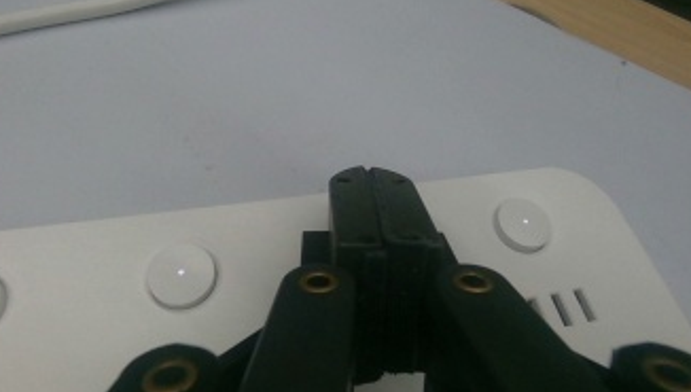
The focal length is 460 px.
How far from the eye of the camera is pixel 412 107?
17.9 cm

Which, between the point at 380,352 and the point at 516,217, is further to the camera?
the point at 516,217

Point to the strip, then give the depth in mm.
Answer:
(79,265), 94 mm

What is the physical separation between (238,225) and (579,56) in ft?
0.61

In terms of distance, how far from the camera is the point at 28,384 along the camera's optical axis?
0.08 metres

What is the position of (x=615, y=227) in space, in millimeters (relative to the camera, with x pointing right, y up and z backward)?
(71, -8, -126)

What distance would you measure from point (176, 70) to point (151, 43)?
0.057ft

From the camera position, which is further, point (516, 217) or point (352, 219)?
point (516, 217)

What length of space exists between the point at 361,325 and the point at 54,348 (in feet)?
0.20

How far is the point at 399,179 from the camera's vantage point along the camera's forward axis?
102 mm

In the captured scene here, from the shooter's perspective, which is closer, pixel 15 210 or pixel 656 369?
pixel 656 369

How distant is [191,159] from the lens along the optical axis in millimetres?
148

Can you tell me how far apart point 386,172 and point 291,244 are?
2.7 cm

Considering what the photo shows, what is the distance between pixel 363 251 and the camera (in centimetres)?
7.7

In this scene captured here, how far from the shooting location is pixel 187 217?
0.344ft

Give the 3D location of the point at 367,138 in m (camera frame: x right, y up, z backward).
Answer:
(0.008, 0.021, -0.167)

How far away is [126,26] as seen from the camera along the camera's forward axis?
17.1cm

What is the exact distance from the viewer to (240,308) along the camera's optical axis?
0.318 ft
